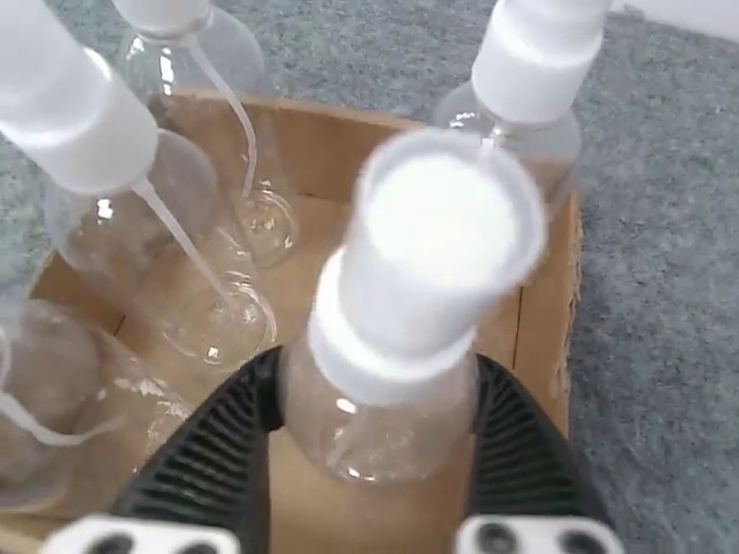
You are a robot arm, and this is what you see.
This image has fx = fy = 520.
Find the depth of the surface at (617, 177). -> 24.7 cm
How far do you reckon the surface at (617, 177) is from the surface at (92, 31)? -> 30.5 cm
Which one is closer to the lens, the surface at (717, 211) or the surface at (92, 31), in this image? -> the surface at (717, 211)
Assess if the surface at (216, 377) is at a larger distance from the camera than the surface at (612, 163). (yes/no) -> no
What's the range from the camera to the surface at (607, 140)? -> 25.7 cm
